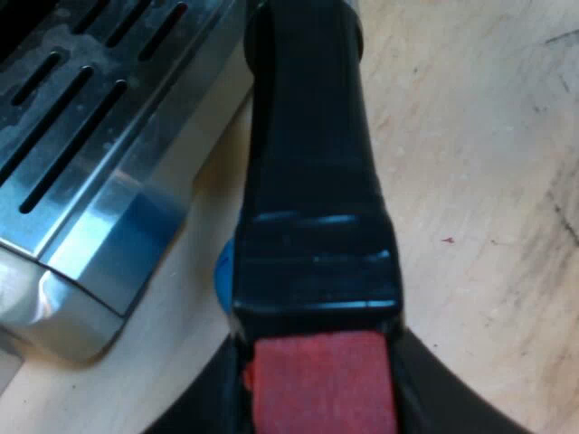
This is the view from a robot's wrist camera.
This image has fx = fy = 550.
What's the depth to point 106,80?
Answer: 22.5 cm.
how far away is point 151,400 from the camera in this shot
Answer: 22.7 cm.
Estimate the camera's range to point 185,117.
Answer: 22.7 cm.
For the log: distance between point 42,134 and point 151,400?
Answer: 11.4 cm.
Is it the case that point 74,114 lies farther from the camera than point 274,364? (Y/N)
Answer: Y.
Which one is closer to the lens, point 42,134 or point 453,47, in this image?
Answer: Point 42,134.
